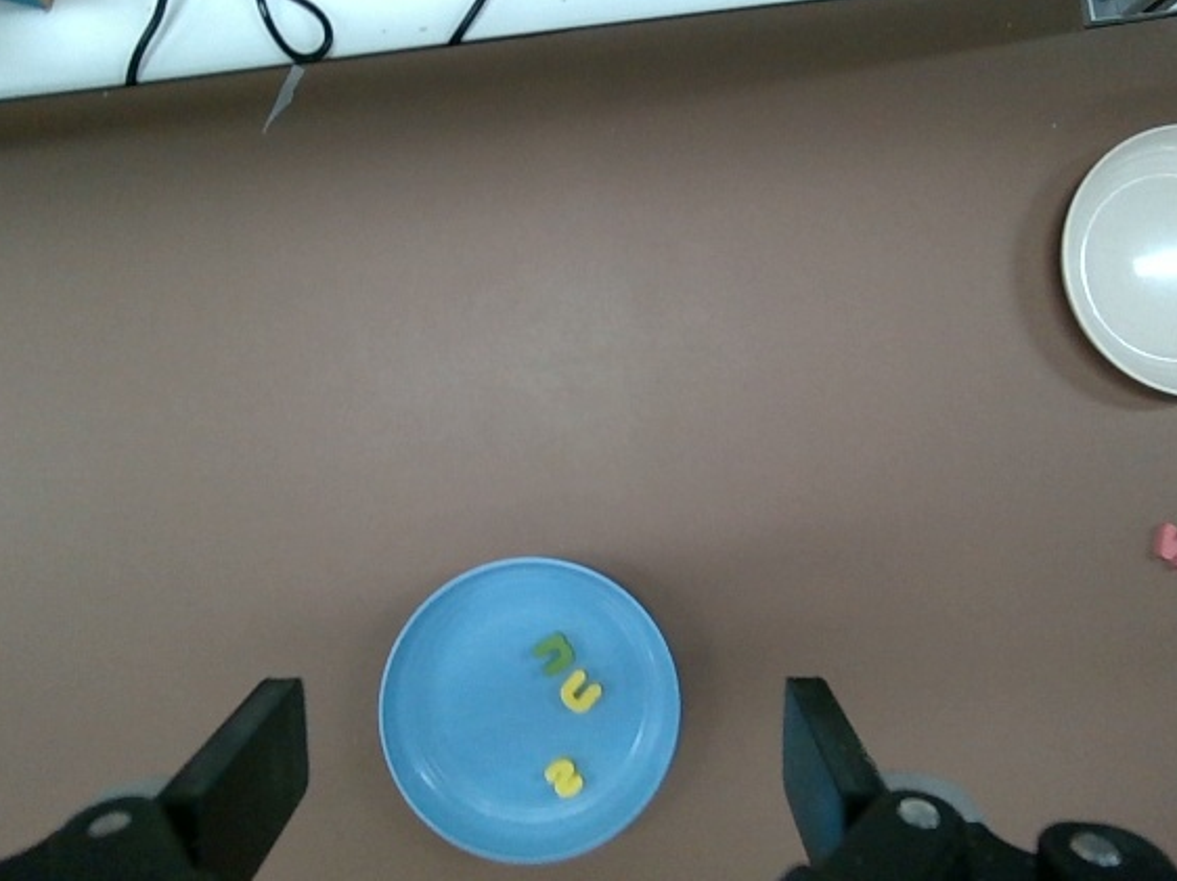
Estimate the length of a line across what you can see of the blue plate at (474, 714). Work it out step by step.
Physical size ≈ 19.9 cm
Edges: (380, 711), (679, 711)
Size in the image = 679 - 380 = 299 px
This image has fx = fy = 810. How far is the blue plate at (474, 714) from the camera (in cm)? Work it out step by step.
Distance = focal length × physical size / size in the image = 810 × 19.9 / 299 = 53.9 cm
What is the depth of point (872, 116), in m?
0.595
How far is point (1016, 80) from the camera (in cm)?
60.1
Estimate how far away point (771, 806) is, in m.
0.559
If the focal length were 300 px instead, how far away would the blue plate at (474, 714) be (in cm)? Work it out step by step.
Distance = focal length × physical size / size in the image = 300 × 19.9 / 299 = 20.0 cm
